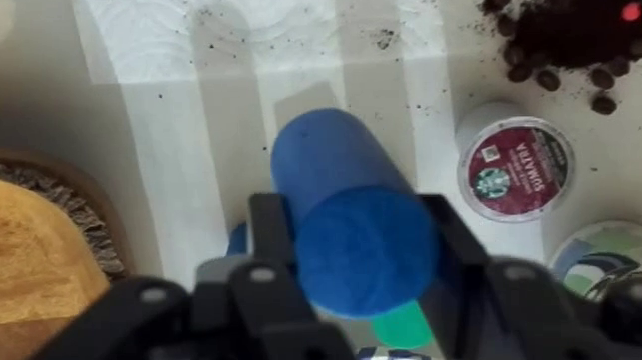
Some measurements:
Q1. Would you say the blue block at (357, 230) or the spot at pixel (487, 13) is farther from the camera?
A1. The spot at pixel (487, 13).

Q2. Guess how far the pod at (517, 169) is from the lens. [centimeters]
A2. 33.0 centimetres.

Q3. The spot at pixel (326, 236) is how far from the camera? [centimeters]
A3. 15.7 centimetres.

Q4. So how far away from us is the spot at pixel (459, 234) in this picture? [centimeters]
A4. 15.4 centimetres.

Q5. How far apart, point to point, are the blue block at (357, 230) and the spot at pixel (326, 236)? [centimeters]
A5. 0.7 centimetres.

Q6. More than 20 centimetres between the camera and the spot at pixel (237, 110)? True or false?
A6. True.

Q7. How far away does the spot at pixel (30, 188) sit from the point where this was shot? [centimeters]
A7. 31.9 centimetres.

